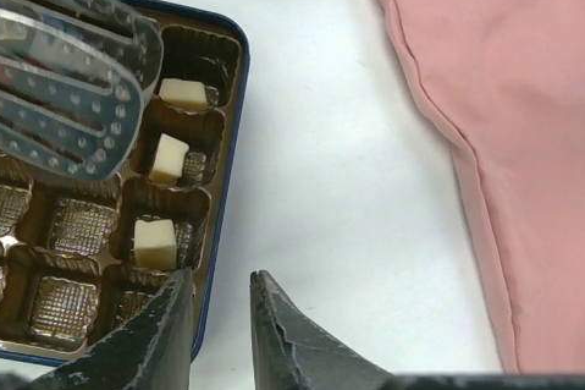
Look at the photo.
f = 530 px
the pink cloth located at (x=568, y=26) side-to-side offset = right by 0.220 m
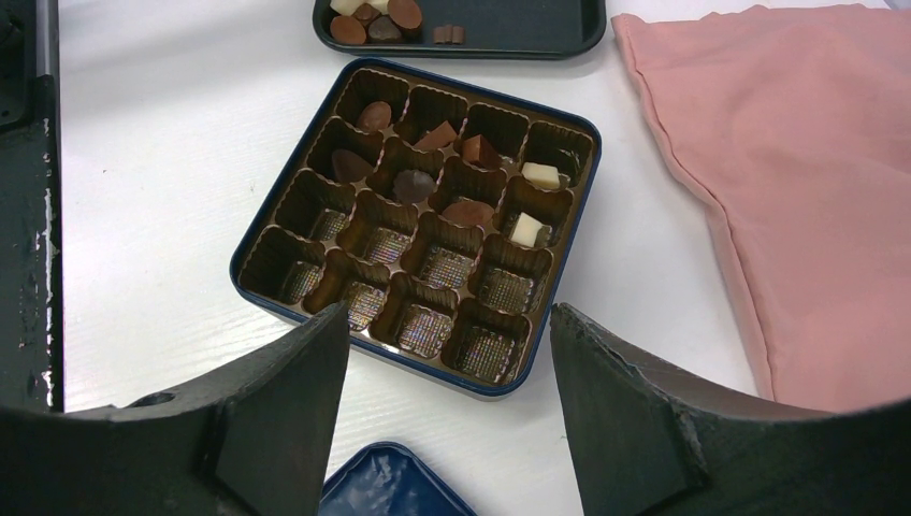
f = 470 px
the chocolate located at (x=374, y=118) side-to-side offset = left by 0.057 m
